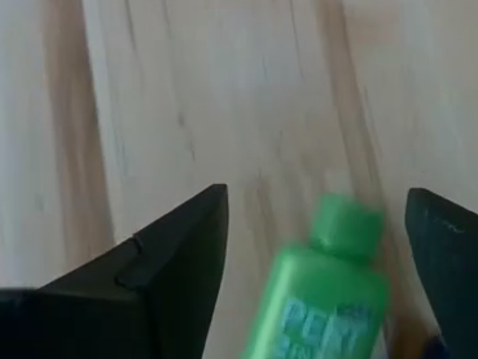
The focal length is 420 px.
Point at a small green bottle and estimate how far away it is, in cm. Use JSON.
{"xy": [319, 290], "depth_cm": 12.8}
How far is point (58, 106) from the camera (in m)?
0.159
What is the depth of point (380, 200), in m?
0.156
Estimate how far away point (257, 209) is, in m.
0.155
